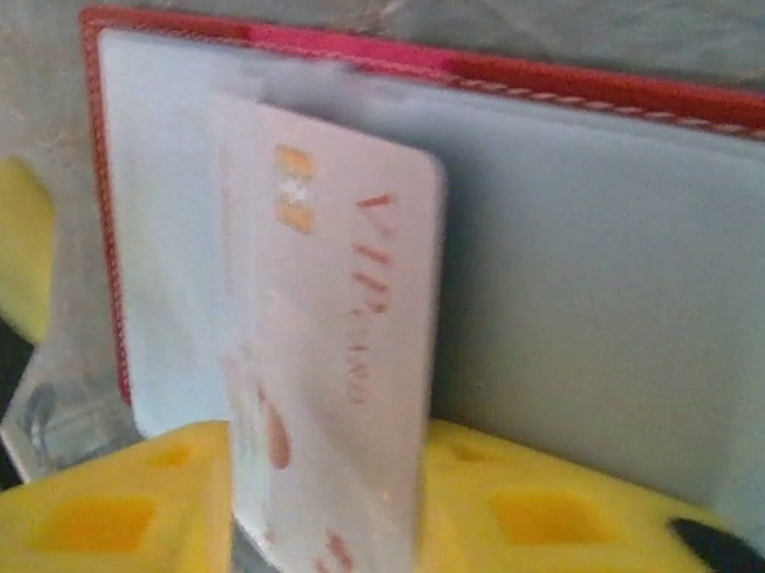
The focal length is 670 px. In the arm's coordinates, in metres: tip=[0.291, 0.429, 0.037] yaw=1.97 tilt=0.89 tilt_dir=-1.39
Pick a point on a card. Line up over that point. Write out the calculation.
Card: at (329, 361)
Spot straight below the gripper: (332, 445)
Error right in the picture ≈ -0.001 m
Error up in the picture ≈ 0.012 m
Picture right, in the arm's axes = (cos(yaw), sin(yaw)) = (cos(1.97), sin(1.97)) = (-0.389, 0.921)
Picture up, in the arm's axes = (-sin(yaw), cos(yaw)) = (-0.921, -0.389)
Move = error right × picture right + error up × picture up = -0.001 × (-0.389, 0.921) + 0.012 × (-0.921, -0.389) = (-0.011, -0.006) m
New position = tip + move = (0.291, 0.429) + (-0.011, -0.006) = (0.280, 0.423) m
Distance to move = √((-0.011)² + (-0.006)²) = 0.013 m
Lined up before the move (within 0.02 m)? 0.013 < 0.02, so yes
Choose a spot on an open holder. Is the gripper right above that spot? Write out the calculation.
Open holder: at (533, 70)
Spot straight below the gripper: (332, 445)
Error right in the picture ≈ 0.019 m
Error up in the picture ≈ 0.053 m
Picture right, in the arm's axes = (cos(yaw), sin(yaw)) = (cos(1.97), sin(1.97)) = (-0.389, 0.921)
Picture up, in the arm's axes = (-sin(yaw), cos(yaw)) = (-0.921, -0.389)
Move = error right × picture right + error up × picture up = 0.019 × (-0.389, 0.921) + 0.053 × (-0.921, -0.389) = (-0.056, -0.003) m
New position = tip + move = (0.291, 0.429) + (-0.056, -0.003) = (0.235, 0.426) m
Distance to move = √((-0.056)² + (-0.003)²) = 0.056 m
Lined up (within 0.02 m)? 0.056 ≥ 0.02, so no
